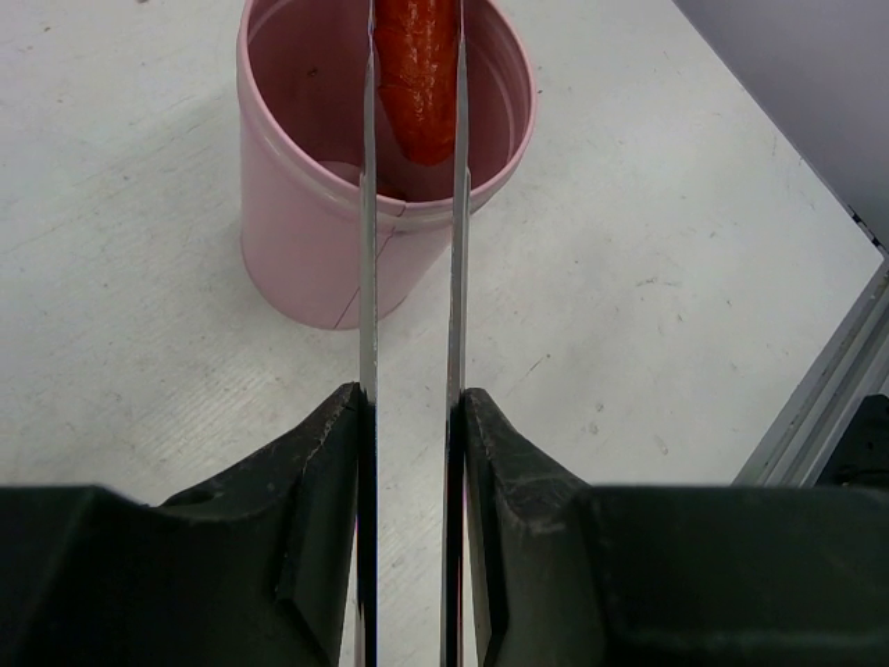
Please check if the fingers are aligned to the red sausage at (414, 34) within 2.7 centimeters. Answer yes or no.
No

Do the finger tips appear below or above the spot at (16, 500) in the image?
Above

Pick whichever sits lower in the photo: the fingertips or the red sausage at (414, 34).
The fingertips

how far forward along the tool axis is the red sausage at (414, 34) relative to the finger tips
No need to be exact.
Approx. 8 centimeters

